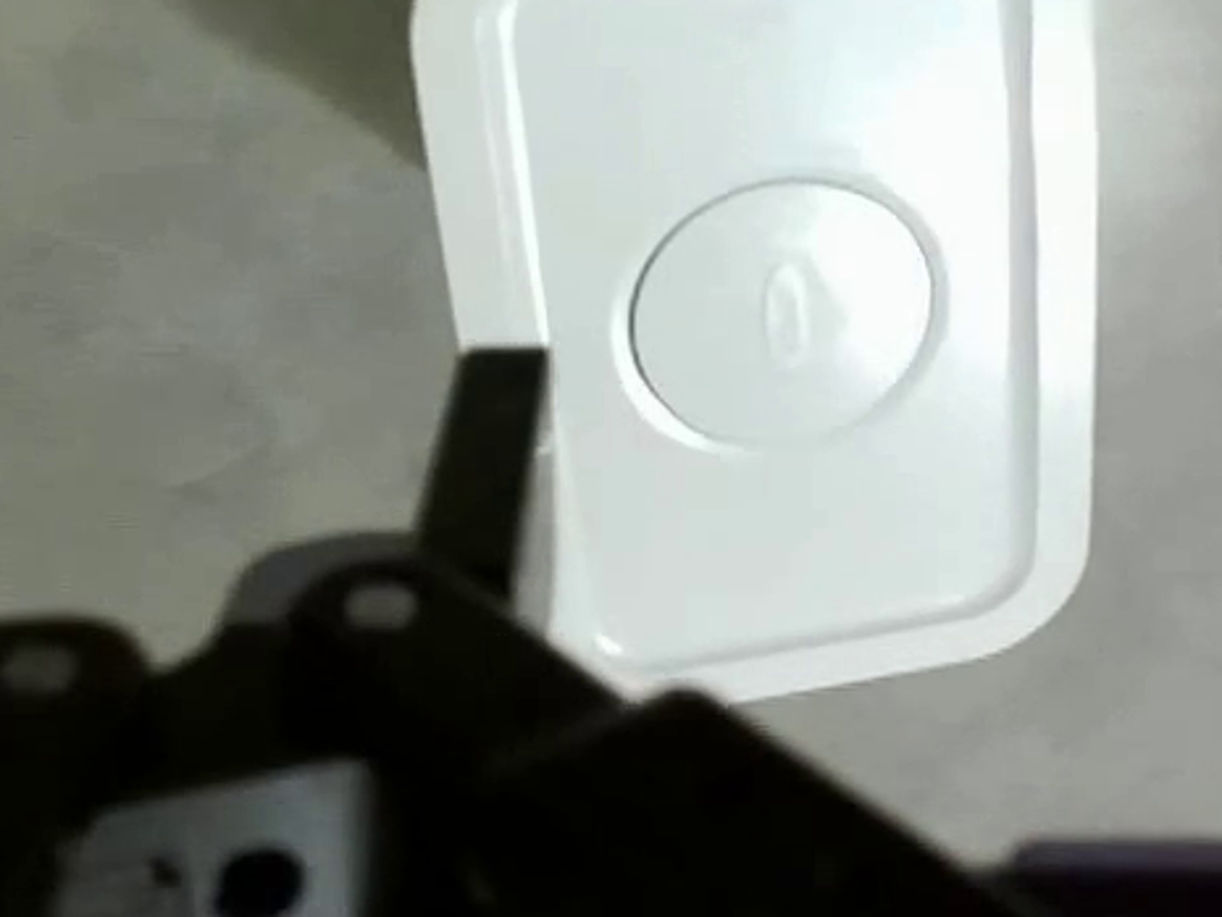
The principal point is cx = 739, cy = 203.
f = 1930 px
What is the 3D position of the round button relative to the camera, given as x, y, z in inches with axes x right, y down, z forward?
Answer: [0.4, 0.5, 12.5]
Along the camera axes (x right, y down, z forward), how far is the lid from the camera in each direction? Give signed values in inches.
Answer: [0.1, -1.1, 11.6]
